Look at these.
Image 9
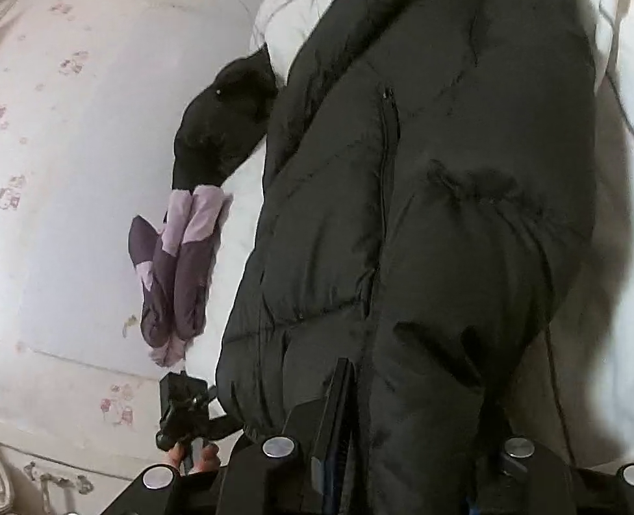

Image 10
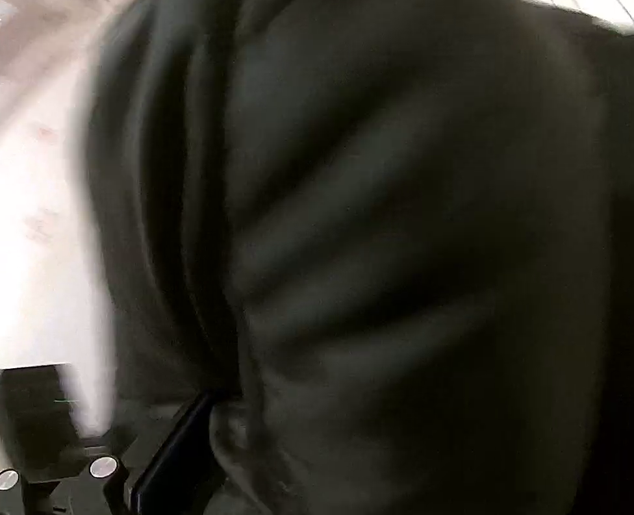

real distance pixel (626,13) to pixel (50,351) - 1359 millimetres.
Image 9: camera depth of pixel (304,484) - 73 millimetres.
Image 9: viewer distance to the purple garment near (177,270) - 761 millimetres.
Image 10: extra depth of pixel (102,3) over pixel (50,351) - 364 millimetres.
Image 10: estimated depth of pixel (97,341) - 997 millimetres.
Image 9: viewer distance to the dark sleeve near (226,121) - 814 millimetres.
